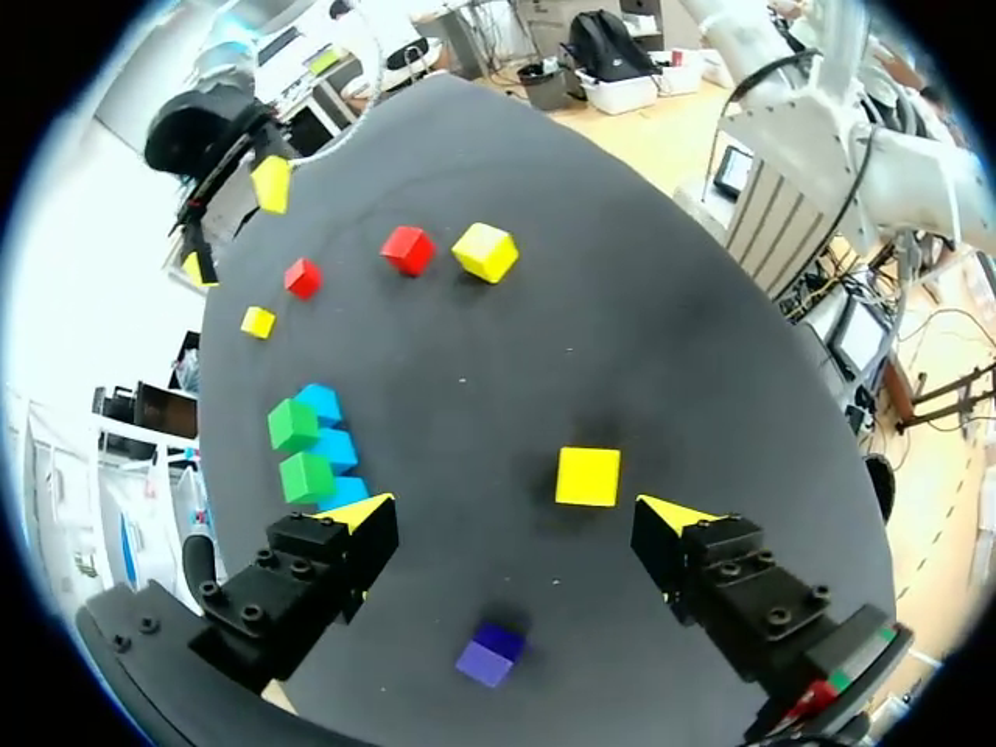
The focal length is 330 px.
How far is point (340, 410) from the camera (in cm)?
25.8
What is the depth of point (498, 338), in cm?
23.2
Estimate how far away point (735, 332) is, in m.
0.186
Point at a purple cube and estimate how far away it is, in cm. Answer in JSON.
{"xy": [490, 655], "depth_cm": 14.7}
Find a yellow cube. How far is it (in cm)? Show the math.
Position in the image: (587, 476)
Edges: (557, 474), (618, 479)
Size in the image = √((618 - 557)² + (479 - 474)²) = 61 px
Physical size ≈ 3.2 cm
Distance = focal length × physical size / size in the image = 330 × 3.2 / 61 = 17.3 cm
